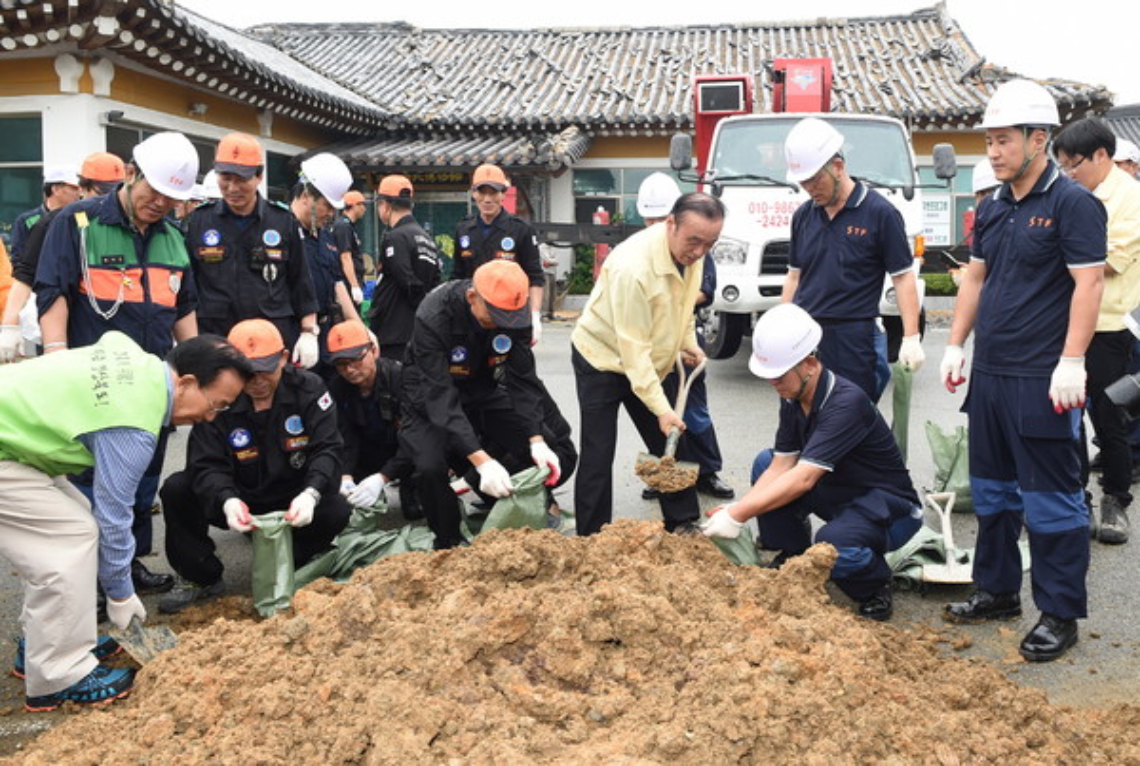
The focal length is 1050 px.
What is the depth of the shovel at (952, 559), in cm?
420.3
